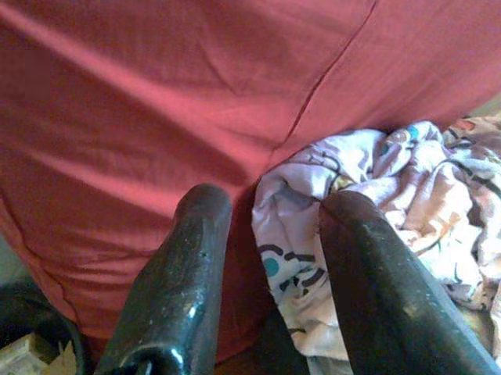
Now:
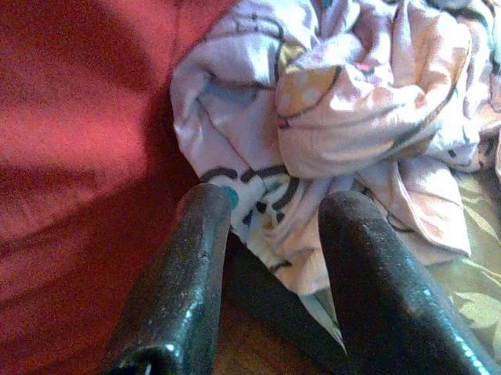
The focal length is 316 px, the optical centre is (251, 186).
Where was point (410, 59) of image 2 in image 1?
[422, 211]
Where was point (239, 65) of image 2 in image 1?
[304, 183]
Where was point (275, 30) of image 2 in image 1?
[335, 166]
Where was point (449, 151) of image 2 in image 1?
[448, 285]
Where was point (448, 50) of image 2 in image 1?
[447, 212]
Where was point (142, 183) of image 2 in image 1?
hidden
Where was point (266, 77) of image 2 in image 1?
[321, 194]
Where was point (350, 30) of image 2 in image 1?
[394, 175]
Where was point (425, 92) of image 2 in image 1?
[419, 237]
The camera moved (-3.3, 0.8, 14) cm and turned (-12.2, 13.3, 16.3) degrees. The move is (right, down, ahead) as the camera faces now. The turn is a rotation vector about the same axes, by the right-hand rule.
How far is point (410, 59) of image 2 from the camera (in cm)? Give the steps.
In image 1: (422, 211)
Lens distortion: small
Without the rotation = (422, 211) rotated by (12.2, -13.3, -16.3) degrees = (330, 109)
Disparity in x = 330 - 410 = -80 px
Pixels from centre = 330 - 251 = 79 px
Depth = (focal length × move right - pixels from centre × move ahead) / disparity = (316 × (-3.3) - 79 × 14) / (-80) = (-1042.8 - 1106) / (-80) = -2148.8 / (-80) = 26.9 cm
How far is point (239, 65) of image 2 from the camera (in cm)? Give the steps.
In image 1: (304, 183)
Lens distortion: small
Without the rotation = (304, 183) rotated by (12.2, -13.3, -16.3) degrees = (219, 111)
Disparity in y = 111 - 65 = 46 px
Pixels from centre = 111 - 186 = -75 px
Depth = (focal length × move down - pixels from centre × move ahead) / disparity = (316 × 0.8 - (-75) × 14) / 46 = (252.8 - (-1050)) / 46 = 1302.8 / 46 = 28.3 cm
